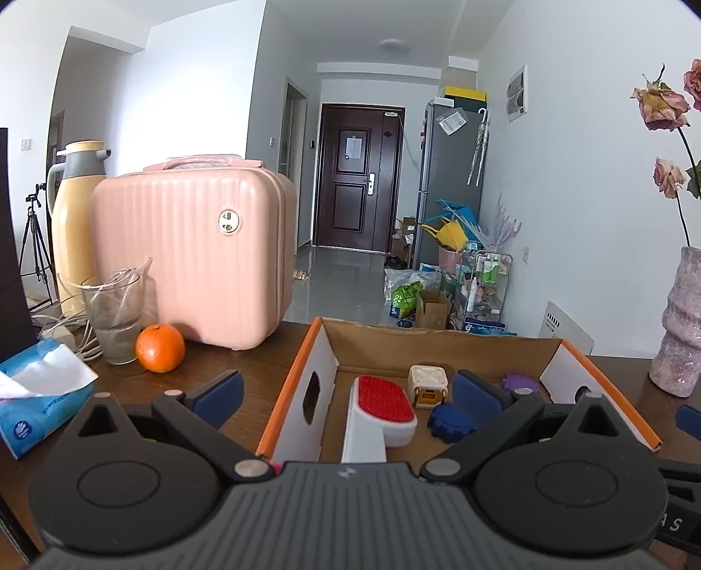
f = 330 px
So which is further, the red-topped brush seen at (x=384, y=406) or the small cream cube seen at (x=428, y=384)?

The more distant is the small cream cube.

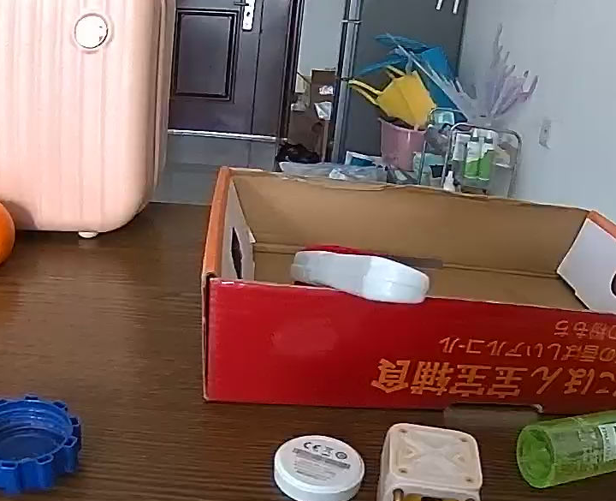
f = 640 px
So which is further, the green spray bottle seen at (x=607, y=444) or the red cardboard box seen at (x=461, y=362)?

The more distant is the red cardboard box.

